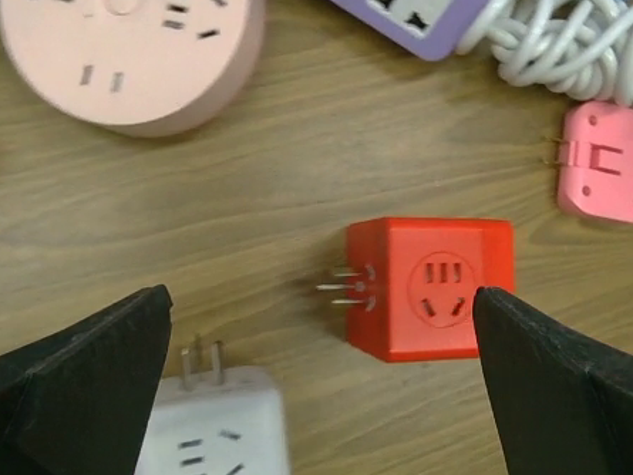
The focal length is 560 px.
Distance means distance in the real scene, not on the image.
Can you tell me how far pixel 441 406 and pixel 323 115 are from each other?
162 millimetres

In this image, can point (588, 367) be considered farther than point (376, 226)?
No

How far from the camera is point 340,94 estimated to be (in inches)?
11.10

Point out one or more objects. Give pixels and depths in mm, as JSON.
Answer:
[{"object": "red cube plug", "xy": [433, 287], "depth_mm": 223}, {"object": "white plug", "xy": [214, 464], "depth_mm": 204}, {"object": "small pink plug", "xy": [609, 159], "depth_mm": 301}, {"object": "pink round socket", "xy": [128, 3], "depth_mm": 217}]

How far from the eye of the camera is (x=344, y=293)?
277 millimetres

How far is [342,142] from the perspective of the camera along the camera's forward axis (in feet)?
0.922

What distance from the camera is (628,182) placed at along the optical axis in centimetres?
30.3

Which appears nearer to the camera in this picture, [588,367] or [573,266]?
[588,367]

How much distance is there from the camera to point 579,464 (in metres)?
0.084

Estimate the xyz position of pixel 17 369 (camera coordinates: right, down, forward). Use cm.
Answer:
(-4.9, 2.2, 9.3)

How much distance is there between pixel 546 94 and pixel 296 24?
14.8cm

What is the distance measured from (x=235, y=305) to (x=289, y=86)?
0.110 meters

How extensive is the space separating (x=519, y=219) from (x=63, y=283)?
0.763 ft

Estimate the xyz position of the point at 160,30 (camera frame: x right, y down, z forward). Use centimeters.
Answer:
(-6.0, -8.0, 21.6)

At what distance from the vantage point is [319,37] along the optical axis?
0.280 m

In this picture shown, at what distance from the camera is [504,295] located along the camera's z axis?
5.19 inches

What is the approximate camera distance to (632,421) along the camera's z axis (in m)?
0.068

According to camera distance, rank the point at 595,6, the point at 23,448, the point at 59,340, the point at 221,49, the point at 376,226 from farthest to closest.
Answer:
the point at 595,6
the point at 376,226
the point at 221,49
the point at 59,340
the point at 23,448
